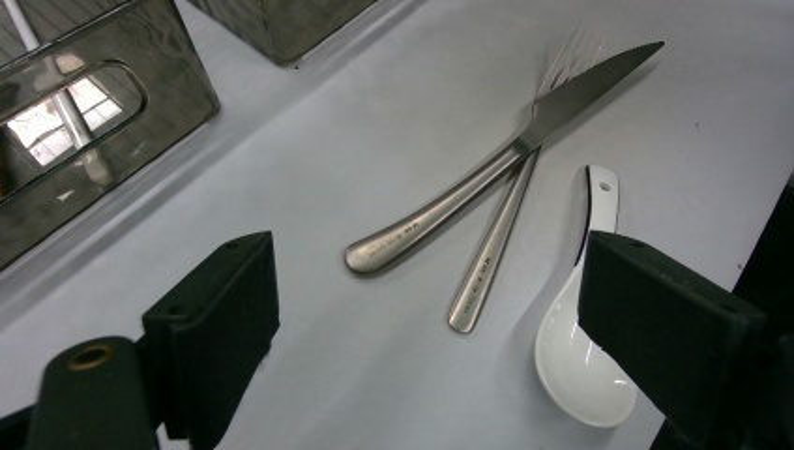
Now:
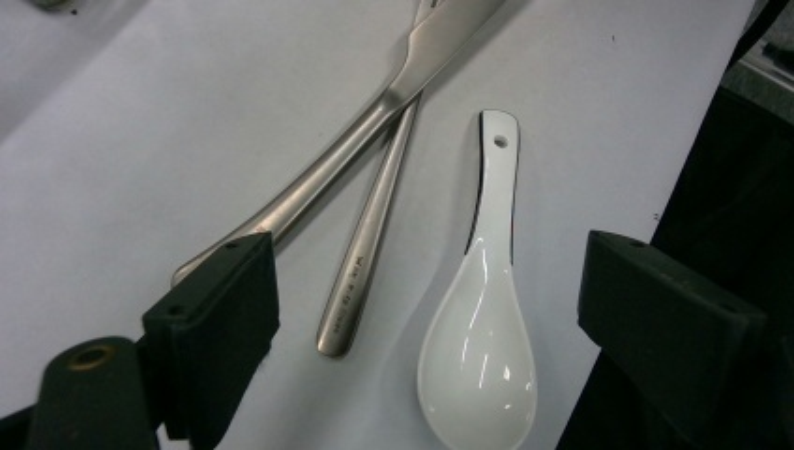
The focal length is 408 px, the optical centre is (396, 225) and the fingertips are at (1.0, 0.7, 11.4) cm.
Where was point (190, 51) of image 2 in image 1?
[370, 99]
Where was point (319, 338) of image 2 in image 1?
[450, 315]
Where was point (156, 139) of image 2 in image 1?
[341, 154]
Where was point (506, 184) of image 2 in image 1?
[609, 220]
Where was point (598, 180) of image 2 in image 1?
[686, 230]
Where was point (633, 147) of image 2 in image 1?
[717, 208]
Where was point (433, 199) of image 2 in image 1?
[546, 225]
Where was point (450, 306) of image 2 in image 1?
[560, 306]
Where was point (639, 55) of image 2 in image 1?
[720, 139]
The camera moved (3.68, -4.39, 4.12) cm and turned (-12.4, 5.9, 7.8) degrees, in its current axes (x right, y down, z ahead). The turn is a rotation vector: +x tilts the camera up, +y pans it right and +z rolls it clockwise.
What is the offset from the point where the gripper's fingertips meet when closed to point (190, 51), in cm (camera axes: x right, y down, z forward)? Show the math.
Same point in image 1: (370, 99)
Lens distortion: small
With the camera's turn undone = (370, 99) rotated by (12.4, -5.9, -7.8) degrees = (297, -1)
Parallax in x = 297 - 190 = 107 px
Pixels from centre = 297 - 396 = -99 px
Depth = (focal length * move right - pixels from centre * move ahead) / parallax = (408 * 3.68 - (-99) * 4.12) / 107 = (1501.44 - (-407.88)) / 107 = 1909.32 / 107 = 17.8 cm
Right of the camera ≈ -9.1 cm
Down from the camera ≈ -7.7 cm
Offset = (right, down, depth) - fingertips = (-9.1, -7.7, 17.8) - (1.0, 0.7, 11.4) = (-10.1, -8.4, 6.4) cm
Between the fingers? no
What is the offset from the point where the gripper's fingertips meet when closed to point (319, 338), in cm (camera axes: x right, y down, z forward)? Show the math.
Same point in image 1: (450, 315)
Lens distortion: small
With the camera's turn undone = (450, 315) rotated by (12.4, -5.9, -7.8) degrees = (412, 220)
Parallax in y = 220 - 338 = -118 px
Pixels from centre = 220 - 225 = -5 px
Depth = (focal length * move down - pixels from centre * move ahead) / parallax = (408 * (-4.39) - (-5) * 4.12) / (-118) = (-1791.12 - (-20.6)) / (-118) = -1770.52 / (-118) = 15.0 cm
Right of the camera = (x - centre x) * depth / focal length = (319 - 396) * 15.0 / 408 = -2.8 cm
Down from the camera = (y - centre y) * depth / focal length = (338 - 225) * 15.0 / 408 = 4.2 cm
Offset = (right, down, depth) - fingertips = (-2.8, 4.2, 15.0) - (1.0, 0.7, 11.4) = (-3.8, 3.5, 3.6) cm
Between the fingers? no
